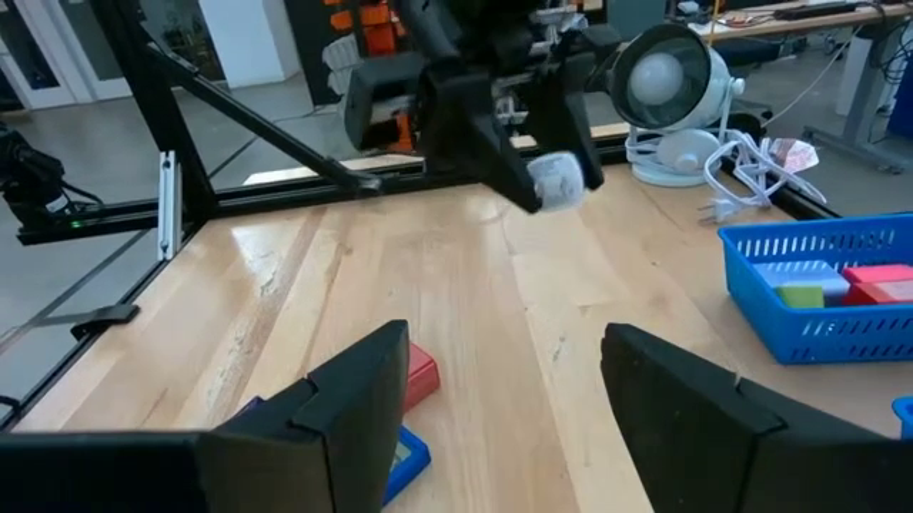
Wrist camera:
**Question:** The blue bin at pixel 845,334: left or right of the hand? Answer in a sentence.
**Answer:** From the hand's current position, the blue bin at pixel 845,334 is to the right.

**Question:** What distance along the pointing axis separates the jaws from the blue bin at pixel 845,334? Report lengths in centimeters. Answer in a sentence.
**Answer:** The gripper's remaining advance to be level with the blue bin at pixel 845,334 is 16.2 centimeters.

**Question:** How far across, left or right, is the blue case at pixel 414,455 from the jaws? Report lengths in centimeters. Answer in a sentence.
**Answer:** For the fingers to line up with the blue case at pixel 414,455, the hand should shift 3.8 centimeters left.

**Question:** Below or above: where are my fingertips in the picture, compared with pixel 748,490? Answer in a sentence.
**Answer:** In the picture, the fingertips are above pixel 748,490.

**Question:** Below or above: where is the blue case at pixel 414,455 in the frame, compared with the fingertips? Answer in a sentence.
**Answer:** In the frame, the blue case at pixel 414,455 is below the fingertips.

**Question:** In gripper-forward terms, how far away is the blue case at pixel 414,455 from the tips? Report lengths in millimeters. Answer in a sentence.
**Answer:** Only counting the approach direction, the blue case at pixel 414,455 is forward of the fingertip plane by 127 millimeters.

